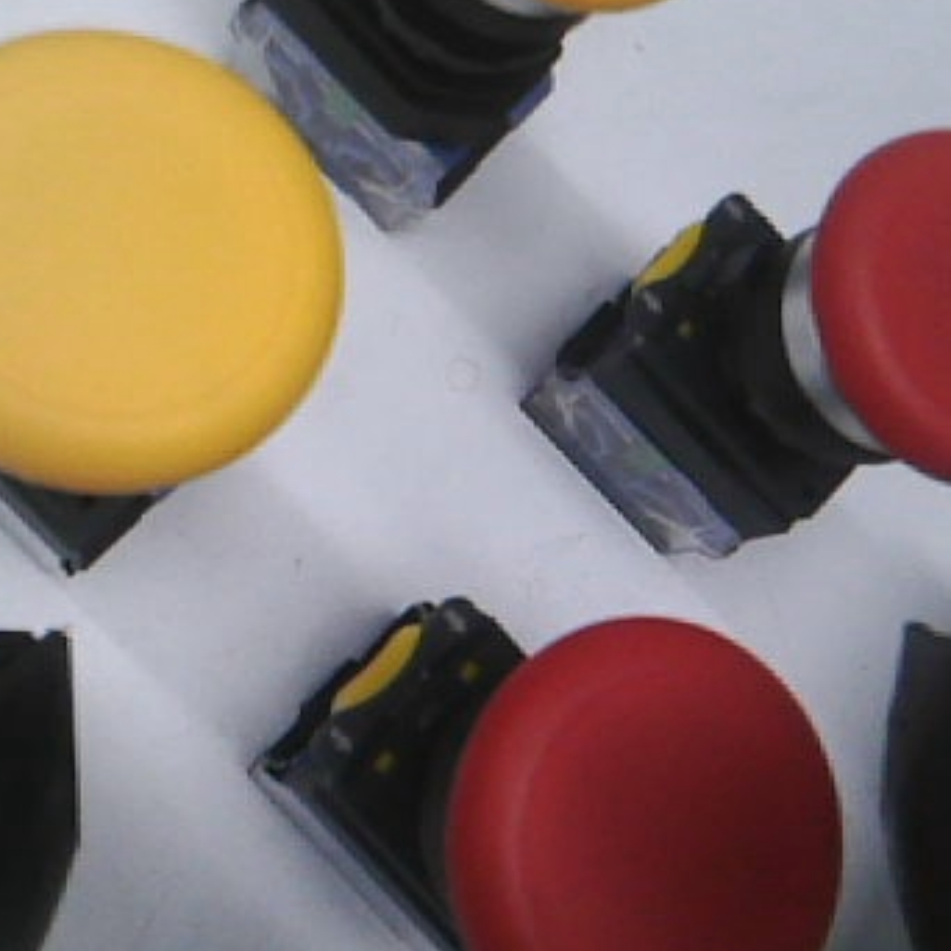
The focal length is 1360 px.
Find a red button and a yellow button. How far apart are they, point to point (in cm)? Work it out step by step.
Red button: pixel (640, 818), depth ≈ 11.8 cm
Yellow button: pixel (95, 254), depth ≈ 10.9 cm
Difference in the image plane ≈ 6.5 cm
Depth difference = 11.8 - 10.9 = 0.9 cm
Total distance = sqrt(difference in the image plane^2 + depth difference^2) = sqrt(6.5^2 + 0.9^2) = 6.6 cm
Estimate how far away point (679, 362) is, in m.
0.17
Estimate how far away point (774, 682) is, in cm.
12.8
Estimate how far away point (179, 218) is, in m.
0.11
